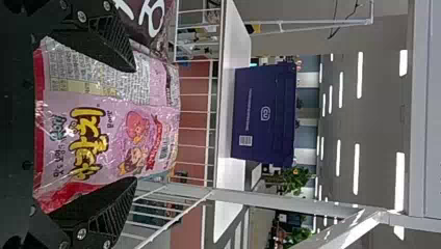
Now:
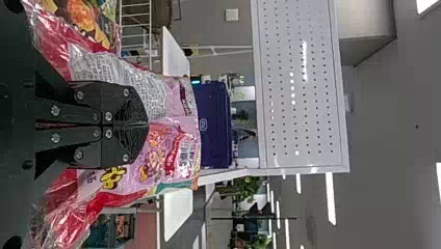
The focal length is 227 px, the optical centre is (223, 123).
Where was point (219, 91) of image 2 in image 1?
[288, 75]
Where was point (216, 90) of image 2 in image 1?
[285, 73]
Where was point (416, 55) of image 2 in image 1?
out of view
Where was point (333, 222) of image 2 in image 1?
[400, 236]
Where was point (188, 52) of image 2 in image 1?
[250, 29]
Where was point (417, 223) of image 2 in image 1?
out of view
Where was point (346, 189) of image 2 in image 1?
hidden
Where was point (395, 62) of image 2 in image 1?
out of view
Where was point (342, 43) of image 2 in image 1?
out of view
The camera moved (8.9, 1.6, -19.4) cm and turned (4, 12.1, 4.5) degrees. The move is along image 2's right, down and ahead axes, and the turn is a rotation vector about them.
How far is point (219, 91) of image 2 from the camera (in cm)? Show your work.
In image 1: (288, 75)
Lens distortion: small
Without the rotation = (288, 75) rotated by (-4, -12.1, -4.5) degrees = (235, 90)
Shift in x = 235 - 219 = 16 px
Pixels from centre = 235 - 223 = 12 px
Depth = (focal length · move right - pixels from centre · move ahead) / shift = (227 · 8.9 - 12 · (-19.4)) / 16 = (2020.3 - (-232.8)) / 16 = 2253.1 / 16 = 140.8 cm
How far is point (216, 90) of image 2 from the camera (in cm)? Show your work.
In image 1: (285, 73)
Lens distortion: small
Without the rotation = (285, 73) rotated by (-4, -12.1, -4.5) degrees = (232, 88)
Shift in x = 232 - 216 = 16 px
Pixels from centre = 232 - 223 = 9 px
Depth = (focal length · move right - pixels from centre · move ahead) / shift = (227 · 8.9 - 9 · (-19.4)) / 16 = (2020.3 - (-174.6)) / 16 = 2194.9 / 16 = 137.2 cm
